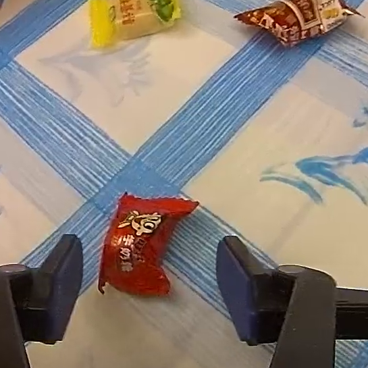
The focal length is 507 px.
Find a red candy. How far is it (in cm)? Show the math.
Location: (143, 245)
Edges: (127, 293), (159, 198)
Size in pixels = sqrt((159 - 127)^2 + (293 - 198)^2) = 100 px
Real size: about 3.5 cm
Distance = focal length * real size / size in pixels = 507 * 3.5 / 100 = 17.7 cm
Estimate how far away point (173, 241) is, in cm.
18.1
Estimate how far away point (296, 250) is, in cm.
17.0
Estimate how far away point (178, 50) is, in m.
0.233
